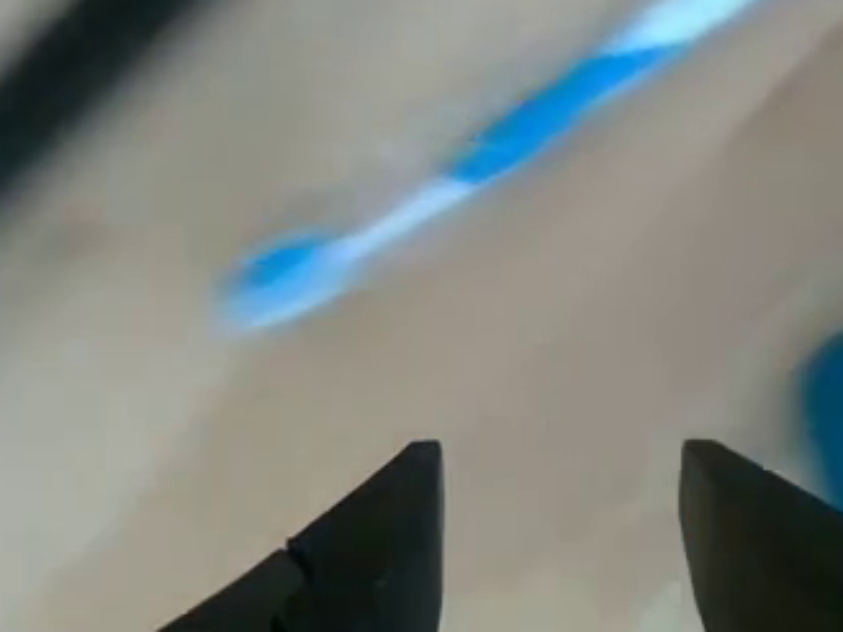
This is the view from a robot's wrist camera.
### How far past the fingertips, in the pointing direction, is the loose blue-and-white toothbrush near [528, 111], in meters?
0.117

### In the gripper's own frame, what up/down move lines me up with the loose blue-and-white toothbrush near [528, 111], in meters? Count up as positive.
0.035

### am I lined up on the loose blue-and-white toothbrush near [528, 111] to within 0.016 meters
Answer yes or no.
No.

